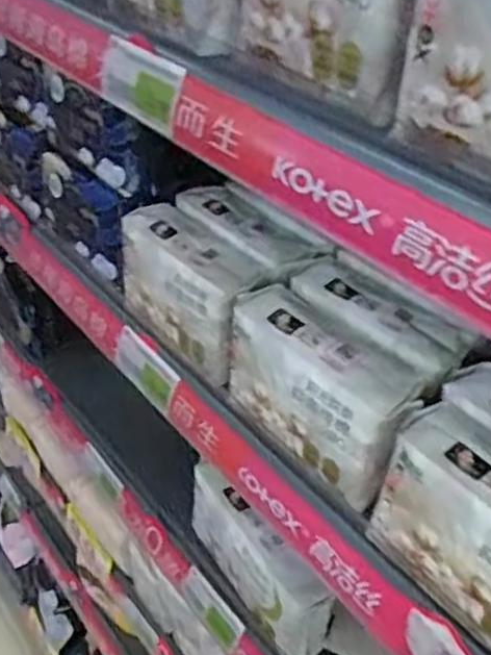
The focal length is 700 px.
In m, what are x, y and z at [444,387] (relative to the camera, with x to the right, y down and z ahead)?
(0.118, 0.035, 0.424)

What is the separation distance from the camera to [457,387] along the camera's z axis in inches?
16.57

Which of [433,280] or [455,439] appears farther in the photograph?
[455,439]

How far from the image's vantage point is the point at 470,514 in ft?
1.195

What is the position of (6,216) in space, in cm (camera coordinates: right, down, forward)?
(-24.5, -11.4, 70.3)

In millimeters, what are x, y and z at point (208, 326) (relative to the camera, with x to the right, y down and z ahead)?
(-27, -1, 502)

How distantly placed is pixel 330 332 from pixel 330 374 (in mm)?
38

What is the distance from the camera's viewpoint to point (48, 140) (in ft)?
2.006

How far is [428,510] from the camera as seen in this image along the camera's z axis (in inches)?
15.20

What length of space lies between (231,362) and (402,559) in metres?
0.171

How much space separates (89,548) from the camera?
0.986 meters

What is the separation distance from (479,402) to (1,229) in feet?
1.668

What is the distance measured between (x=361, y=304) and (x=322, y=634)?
327 mm

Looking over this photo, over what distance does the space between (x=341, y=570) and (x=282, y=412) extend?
10.4 centimetres

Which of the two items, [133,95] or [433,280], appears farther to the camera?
[133,95]

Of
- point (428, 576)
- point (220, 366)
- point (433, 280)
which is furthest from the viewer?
point (220, 366)

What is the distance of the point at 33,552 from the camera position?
1410 mm

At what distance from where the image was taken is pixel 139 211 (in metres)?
0.544

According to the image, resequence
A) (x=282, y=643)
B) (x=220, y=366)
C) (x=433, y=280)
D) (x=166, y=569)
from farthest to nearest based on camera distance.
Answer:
(x=166, y=569)
(x=282, y=643)
(x=220, y=366)
(x=433, y=280)

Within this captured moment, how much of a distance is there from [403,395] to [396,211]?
13.8 centimetres

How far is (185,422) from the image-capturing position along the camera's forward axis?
54.9 centimetres

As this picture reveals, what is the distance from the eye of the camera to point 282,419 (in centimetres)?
46.5

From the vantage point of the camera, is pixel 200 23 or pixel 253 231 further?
pixel 253 231
